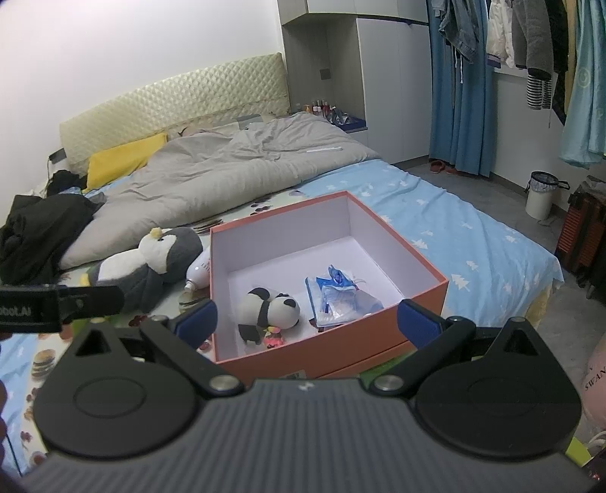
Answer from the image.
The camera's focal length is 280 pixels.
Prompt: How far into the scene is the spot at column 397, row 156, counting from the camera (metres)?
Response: 2.272

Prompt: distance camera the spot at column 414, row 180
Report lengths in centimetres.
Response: 90.3

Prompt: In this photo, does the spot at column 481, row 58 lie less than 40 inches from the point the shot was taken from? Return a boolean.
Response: false

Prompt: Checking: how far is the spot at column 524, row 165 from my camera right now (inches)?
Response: 66.6

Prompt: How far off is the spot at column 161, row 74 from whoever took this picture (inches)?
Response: 65.3

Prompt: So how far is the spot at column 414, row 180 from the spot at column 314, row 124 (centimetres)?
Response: 72.6

